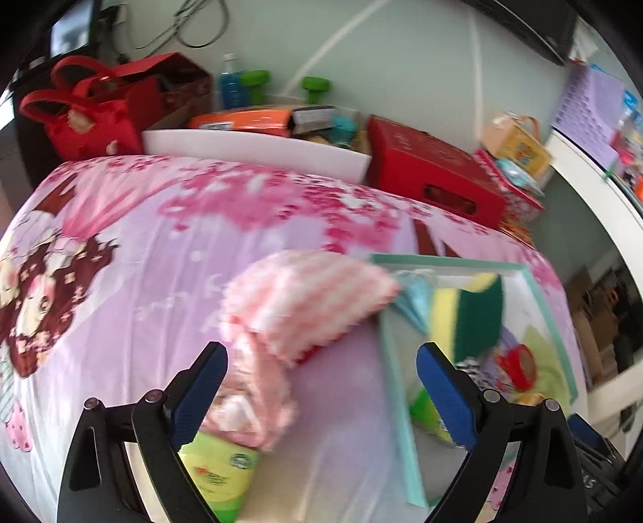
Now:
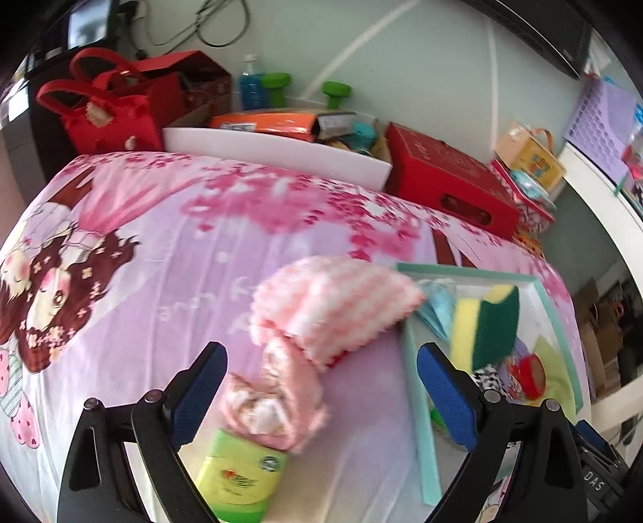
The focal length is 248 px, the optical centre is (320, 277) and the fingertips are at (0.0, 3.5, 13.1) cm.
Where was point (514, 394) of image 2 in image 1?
[503, 386]
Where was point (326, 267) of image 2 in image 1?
[293, 261]
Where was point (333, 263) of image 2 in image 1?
[302, 256]
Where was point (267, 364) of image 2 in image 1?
[236, 361]
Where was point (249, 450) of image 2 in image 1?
[219, 447]
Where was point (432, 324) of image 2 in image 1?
[411, 315]
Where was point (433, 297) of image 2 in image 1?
[410, 288]
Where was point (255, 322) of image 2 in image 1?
[226, 319]
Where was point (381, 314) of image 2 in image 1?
[351, 307]
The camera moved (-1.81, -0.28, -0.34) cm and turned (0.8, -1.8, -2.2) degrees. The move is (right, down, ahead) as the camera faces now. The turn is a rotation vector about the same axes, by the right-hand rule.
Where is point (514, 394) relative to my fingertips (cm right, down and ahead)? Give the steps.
Match in image 1: (503, 386)
Lens distortion: too large to triangulate
Depth by eye: about 17.4 cm
Right of the camera: about 20.0 cm
Down from the camera: about 12.1 cm
From the fingertips = (right, down, depth) - fingertips = (20.0, 12.1, 17.4) - (0.0, 3.5, 13.1) = (20.0, 8.6, 4.3) cm
Would the fingertips close on that exact spot? no
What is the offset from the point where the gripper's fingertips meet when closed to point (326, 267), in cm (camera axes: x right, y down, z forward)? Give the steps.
Match in image 1: (293, 261)
Lens distortion: small
Corrected for the turn = (293, 261) rotated by (-0.8, 1.8, 2.2) degrees = (301, 264)
Parallax in x = 301 - 326 = -25 px
Pixels from centre = 301 - 320 = -19 px
Depth = (focal length * move right - pixels from centre * move ahead) / parallax = (248 * (-1.81) - (-19) * (-0.34)) / (-25) = (-448.88 - 6.46) / (-25) = -455.34 / (-25) = 18.2 cm
Right of the camera = (x - centre x) * depth / focal length = (326 - 320) * 18.2 / 248 = 0.4 cm
Down from the camera = (y - centre y) * depth / focal length = (267 - 277) * 18.2 / 248 = -0.7 cm
From the fingertips = (right, down, depth) - fingertips = (0.4, -0.7, 18.2) - (0.0, 3.5, 13.1) = (0.4, -4.2, 5.1) cm
Would the fingertips close on that exact spot? no
